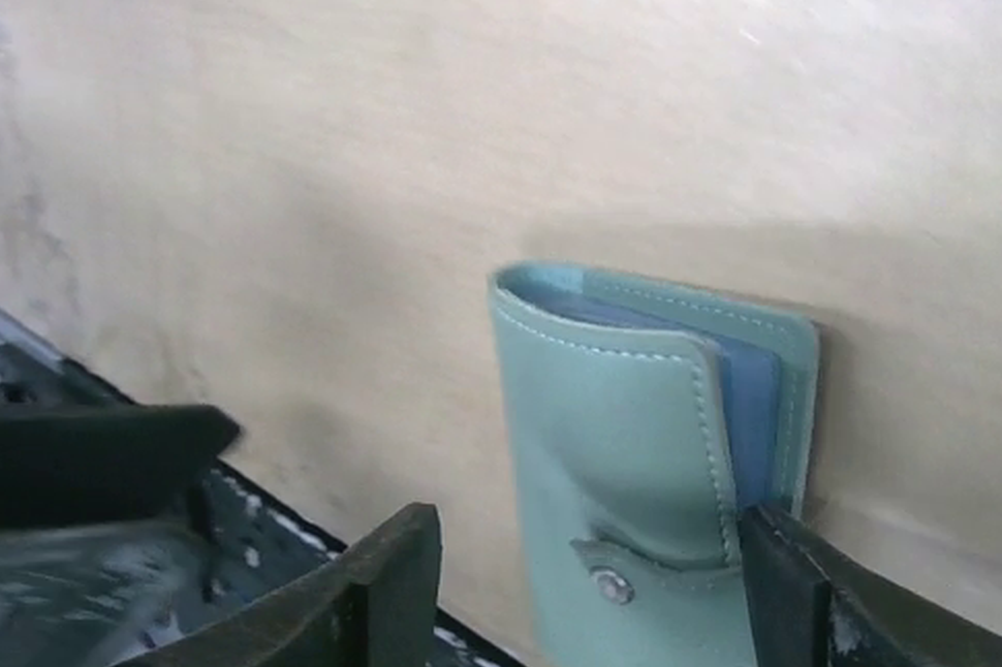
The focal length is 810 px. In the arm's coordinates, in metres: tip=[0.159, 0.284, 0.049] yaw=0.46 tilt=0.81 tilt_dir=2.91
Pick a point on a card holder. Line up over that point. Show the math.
Card holder: pixel (658, 399)
Where the gripper would land: (627, 495)
Gap right in the picture: about 0.007 m
Gap up in the picture: about 0.021 m
Picture right, in the arm's axes = (cos(yaw), sin(yaw)) = (cos(0.46), sin(0.46)) = (0.896, 0.444)
Picture up, in the arm's axes = (-sin(yaw), cos(yaw)) = (-0.444, 0.896)
Move = gap right * picture right + gap up * picture up = 0.007 * (0.896, 0.444) + 0.021 * (-0.444, 0.896) = (-0.003, 0.022) m
Goal = tip + move = (0.159, 0.284) + (-0.003, 0.022) = (0.156, 0.306) m
Distance to move = sqrt((-0.003)^2 + 0.022^2) = 0.022 m
Lined up to begin with (within 0.02 m)? 0.022 >= 0.02, so no
